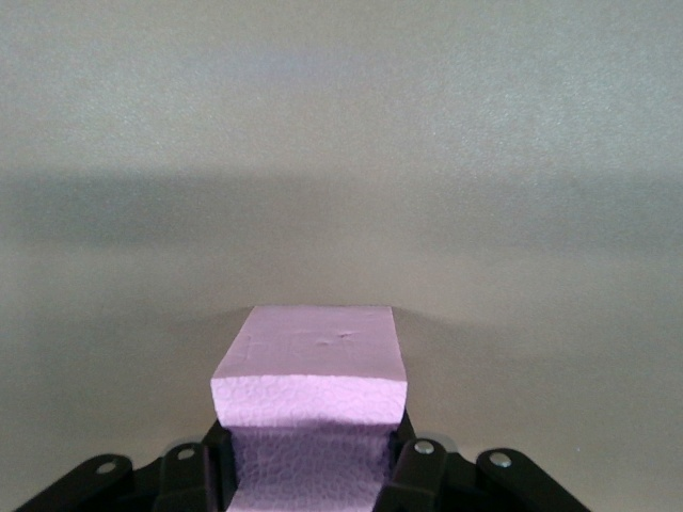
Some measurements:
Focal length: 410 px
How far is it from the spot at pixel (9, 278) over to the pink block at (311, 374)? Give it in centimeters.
Around 15.6 centimeters, point to point.

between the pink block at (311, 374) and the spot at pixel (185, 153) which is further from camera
I think the spot at pixel (185, 153).

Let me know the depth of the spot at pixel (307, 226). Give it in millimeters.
Maybe 174 millimeters.

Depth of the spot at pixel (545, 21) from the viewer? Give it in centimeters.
Its depth is about 15.4 centimeters.

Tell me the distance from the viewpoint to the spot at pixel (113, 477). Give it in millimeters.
The camera is 101 millimeters from the spot at pixel (113, 477).

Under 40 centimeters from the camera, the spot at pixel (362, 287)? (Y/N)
Y

